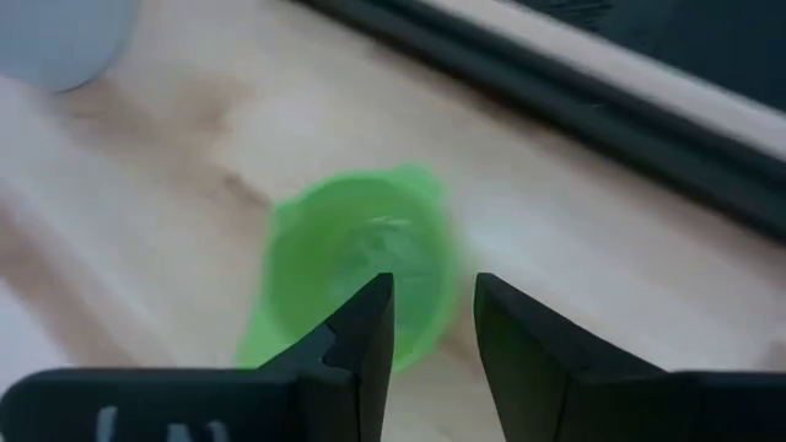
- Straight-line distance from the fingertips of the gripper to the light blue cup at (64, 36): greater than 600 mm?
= no
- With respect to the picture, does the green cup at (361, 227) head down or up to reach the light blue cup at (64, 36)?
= up
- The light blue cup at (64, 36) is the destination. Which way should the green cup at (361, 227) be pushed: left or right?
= left
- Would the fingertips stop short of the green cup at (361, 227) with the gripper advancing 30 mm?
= yes
